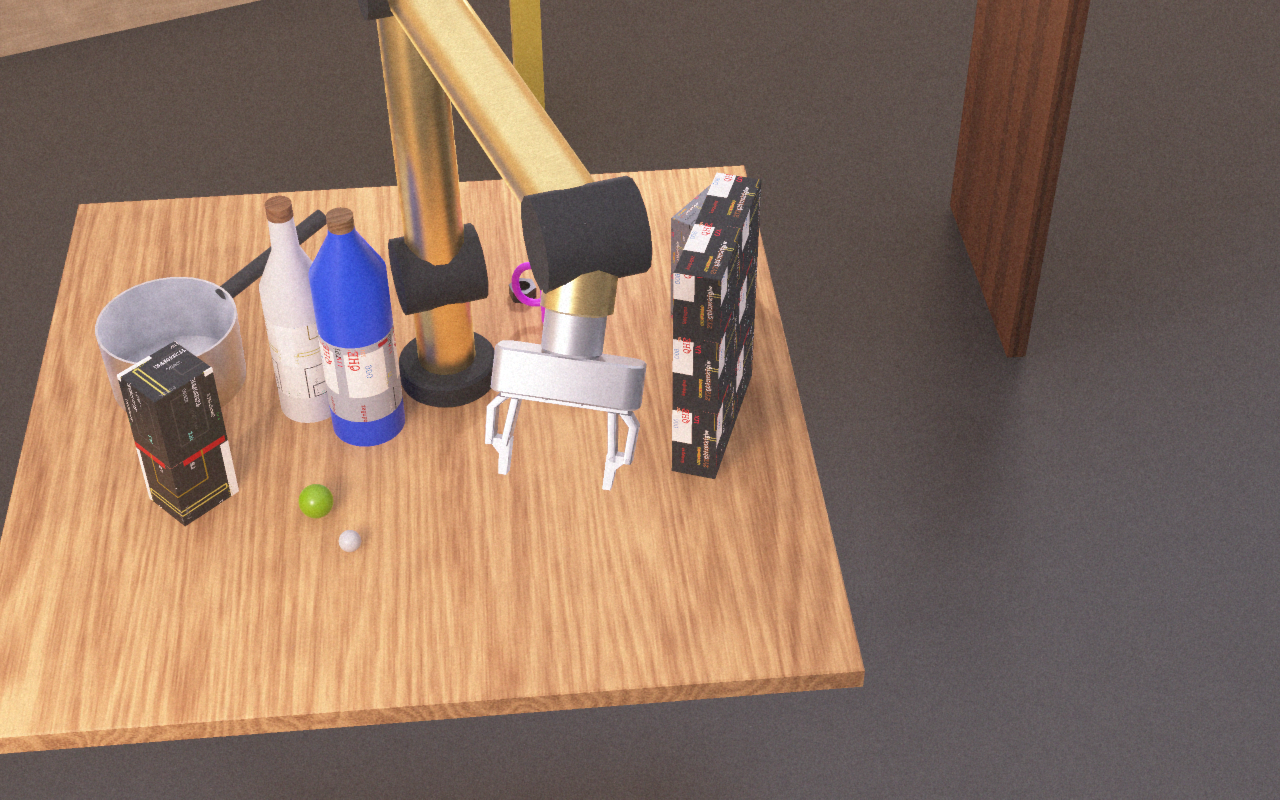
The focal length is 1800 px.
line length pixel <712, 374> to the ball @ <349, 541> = 0.45m
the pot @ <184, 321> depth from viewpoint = 2.30m
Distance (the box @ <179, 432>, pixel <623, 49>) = 2.44m
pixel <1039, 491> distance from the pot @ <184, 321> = 1.54m
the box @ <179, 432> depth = 1.99m
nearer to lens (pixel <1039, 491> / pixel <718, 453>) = pixel <718, 453>
